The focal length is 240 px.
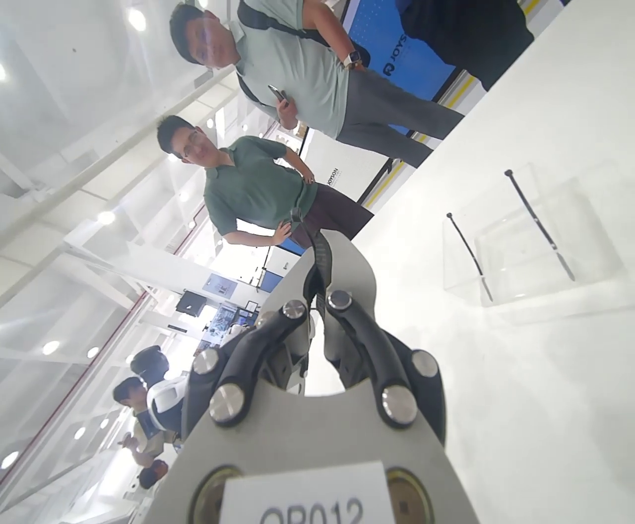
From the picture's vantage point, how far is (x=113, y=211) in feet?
9.893

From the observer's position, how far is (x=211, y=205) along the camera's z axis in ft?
3.437

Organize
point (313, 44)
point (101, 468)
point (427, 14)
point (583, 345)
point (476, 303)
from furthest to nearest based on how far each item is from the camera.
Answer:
point (101, 468) > point (313, 44) > point (427, 14) > point (476, 303) > point (583, 345)

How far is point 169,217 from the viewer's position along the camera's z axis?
13.610 feet

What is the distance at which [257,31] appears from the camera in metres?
0.833

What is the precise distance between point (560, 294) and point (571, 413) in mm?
78

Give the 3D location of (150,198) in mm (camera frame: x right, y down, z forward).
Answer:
(-2732, -839, 3543)

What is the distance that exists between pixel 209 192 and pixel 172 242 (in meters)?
4.088

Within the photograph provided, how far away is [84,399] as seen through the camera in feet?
11.364

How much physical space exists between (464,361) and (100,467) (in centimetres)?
602.1

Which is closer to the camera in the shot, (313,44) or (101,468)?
(313,44)

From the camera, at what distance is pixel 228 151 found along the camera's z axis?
41.90 inches

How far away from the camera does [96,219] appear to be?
2.826 meters

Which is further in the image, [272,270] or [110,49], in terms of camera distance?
[272,270]

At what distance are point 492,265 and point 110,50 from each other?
4.078 metres

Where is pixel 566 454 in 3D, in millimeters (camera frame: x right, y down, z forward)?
(144, 120, 128)

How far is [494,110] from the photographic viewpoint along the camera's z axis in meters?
0.322
